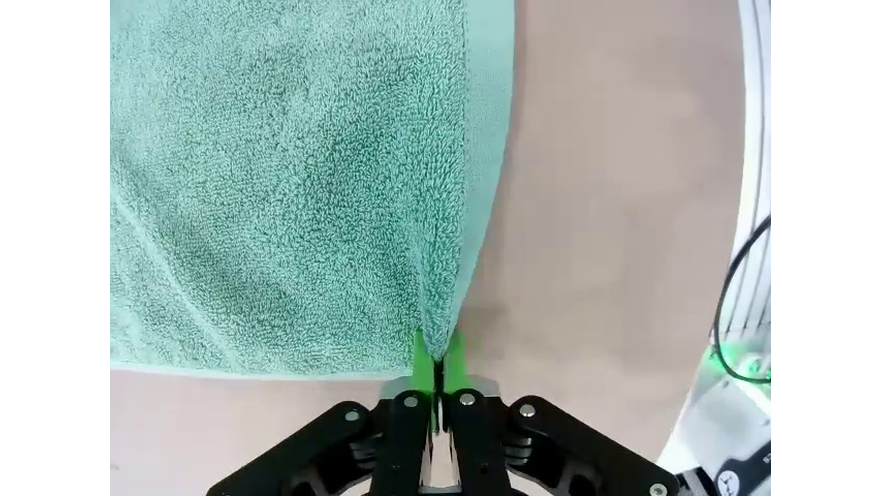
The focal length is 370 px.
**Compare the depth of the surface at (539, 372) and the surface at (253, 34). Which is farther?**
The surface at (539, 372), I'd say.

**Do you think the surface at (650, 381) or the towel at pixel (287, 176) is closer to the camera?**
Closer: the towel at pixel (287, 176)

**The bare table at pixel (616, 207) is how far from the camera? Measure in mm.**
About 139 mm from the camera.

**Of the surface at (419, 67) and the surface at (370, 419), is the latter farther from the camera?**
No

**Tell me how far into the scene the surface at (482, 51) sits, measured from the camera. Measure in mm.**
Depth: 116 mm.

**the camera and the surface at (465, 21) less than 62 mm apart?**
No

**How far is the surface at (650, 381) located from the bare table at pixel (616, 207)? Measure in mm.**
Close to 103 mm.

